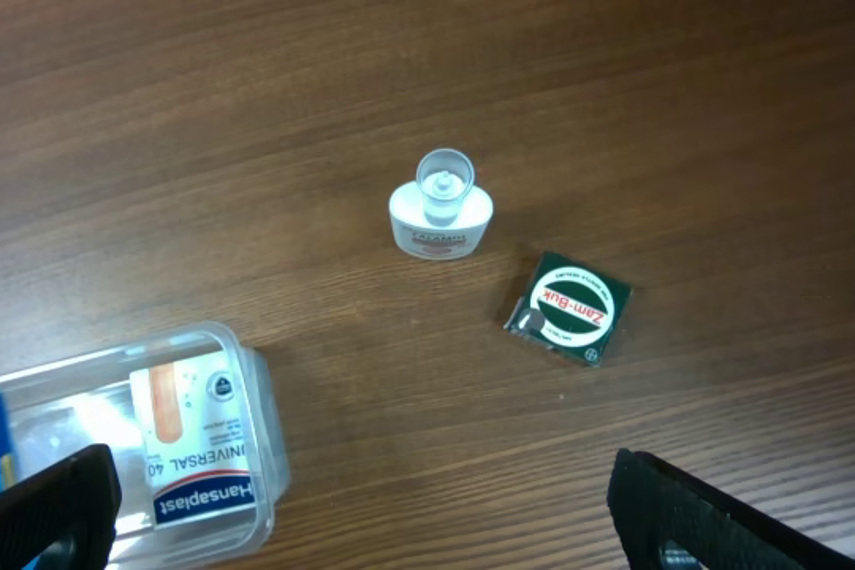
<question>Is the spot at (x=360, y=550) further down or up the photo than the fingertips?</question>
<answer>down</answer>
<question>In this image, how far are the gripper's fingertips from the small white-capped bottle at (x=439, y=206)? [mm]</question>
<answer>211 mm</answer>
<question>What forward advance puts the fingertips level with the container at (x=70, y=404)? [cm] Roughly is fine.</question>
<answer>25 cm</answer>
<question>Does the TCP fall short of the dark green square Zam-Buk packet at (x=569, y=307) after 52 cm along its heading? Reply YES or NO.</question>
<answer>NO</answer>
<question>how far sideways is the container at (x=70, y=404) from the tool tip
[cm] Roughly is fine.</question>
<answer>left 24 cm</answer>
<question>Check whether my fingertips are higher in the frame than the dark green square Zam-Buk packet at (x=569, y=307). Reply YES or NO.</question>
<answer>NO</answer>
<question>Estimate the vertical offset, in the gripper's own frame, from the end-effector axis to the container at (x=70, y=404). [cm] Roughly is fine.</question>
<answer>down 18 cm</answer>
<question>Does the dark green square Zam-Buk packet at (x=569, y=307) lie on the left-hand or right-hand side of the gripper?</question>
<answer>right</answer>
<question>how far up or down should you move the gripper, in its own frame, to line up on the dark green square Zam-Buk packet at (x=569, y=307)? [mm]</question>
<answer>down 93 mm</answer>
